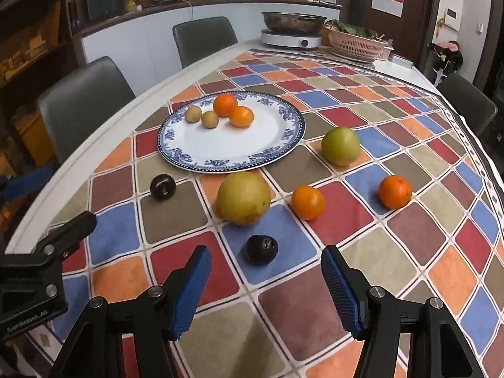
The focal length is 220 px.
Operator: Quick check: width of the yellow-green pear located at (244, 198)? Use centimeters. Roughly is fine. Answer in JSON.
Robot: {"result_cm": 5}
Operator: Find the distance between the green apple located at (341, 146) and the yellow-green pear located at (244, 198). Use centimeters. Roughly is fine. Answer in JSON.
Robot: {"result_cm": 13}
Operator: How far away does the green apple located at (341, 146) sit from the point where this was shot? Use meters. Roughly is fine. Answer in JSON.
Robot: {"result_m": 0.24}
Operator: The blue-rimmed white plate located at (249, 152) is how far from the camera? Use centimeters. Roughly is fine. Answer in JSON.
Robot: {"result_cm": 27}
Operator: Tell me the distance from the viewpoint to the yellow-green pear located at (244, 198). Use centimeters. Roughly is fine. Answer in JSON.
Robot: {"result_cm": 18}
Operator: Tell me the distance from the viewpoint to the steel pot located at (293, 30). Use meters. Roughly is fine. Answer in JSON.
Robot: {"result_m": 0.65}
